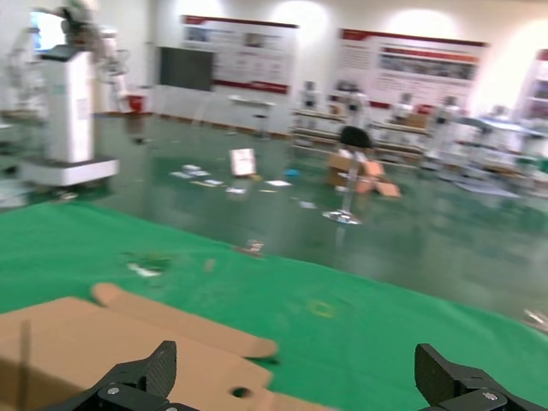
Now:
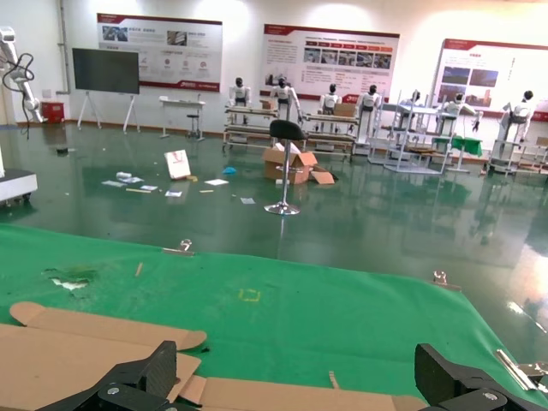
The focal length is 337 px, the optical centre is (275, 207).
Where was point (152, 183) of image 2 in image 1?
[216, 178]
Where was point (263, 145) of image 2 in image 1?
[326, 151]
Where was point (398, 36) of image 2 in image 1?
[486, 45]
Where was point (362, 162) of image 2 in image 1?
[430, 176]
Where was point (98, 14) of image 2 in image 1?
[184, 16]
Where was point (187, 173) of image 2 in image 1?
[252, 171]
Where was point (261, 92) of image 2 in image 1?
[330, 97]
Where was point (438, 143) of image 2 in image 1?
[520, 163]
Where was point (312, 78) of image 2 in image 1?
[384, 85]
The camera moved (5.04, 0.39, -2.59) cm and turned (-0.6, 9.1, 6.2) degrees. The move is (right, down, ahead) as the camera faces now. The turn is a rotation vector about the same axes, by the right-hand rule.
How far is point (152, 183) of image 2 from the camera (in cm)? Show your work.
In image 1: (216, 178)
Lens distortion: small
With the camera's turn undone = (216, 178) rotated by (0.6, -9.1, -6.2) degrees = (156, 183)
Shift in x = 156 − 152 = 4 px, too small to triangulate
Estimated depth ≈ 379.8 cm
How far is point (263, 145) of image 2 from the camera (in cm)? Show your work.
In image 1: (326, 151)
Lens distortion: small
With the camera's turn undone = (326, 151) rotated by (0.6, -9.1, -6.2) degrees = (266, 146)
Shift in x = 266 − 263 = 3 px, too small to triangulate
Estimated depth ≈ 577.6 cm
